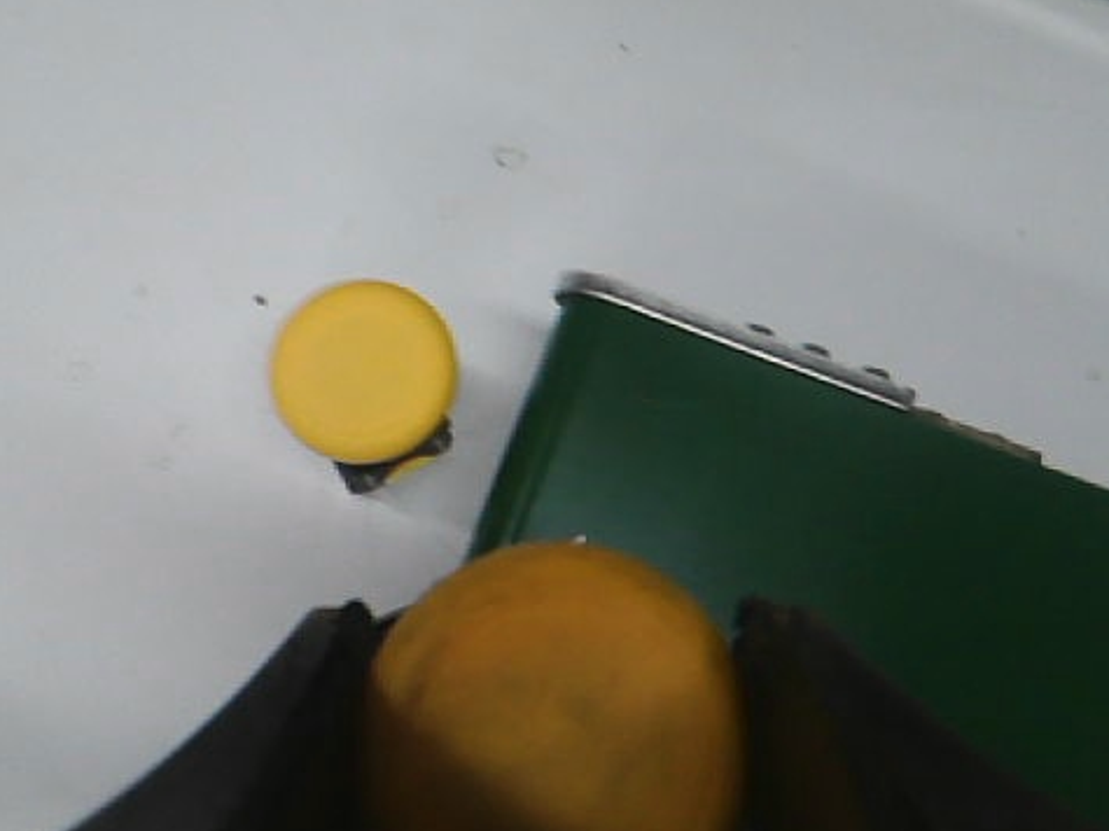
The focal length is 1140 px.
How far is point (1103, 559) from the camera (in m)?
0.253
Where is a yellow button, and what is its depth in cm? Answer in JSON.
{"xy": [365, 369], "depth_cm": 23.5}
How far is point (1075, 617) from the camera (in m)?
0.251
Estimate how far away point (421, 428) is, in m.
0.234
